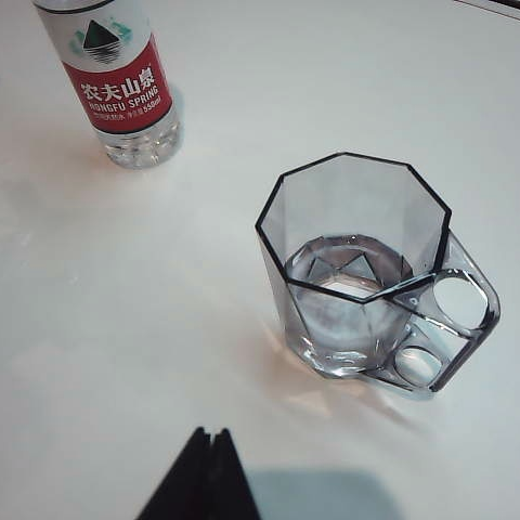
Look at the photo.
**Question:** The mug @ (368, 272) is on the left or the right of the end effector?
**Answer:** From what I can see, right.

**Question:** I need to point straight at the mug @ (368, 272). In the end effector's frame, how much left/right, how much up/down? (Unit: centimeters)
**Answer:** You'd move 7 centimeters right and 7 centimeters down.

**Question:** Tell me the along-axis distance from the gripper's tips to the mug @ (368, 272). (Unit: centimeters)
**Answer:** About 17 centimeters along the axis.

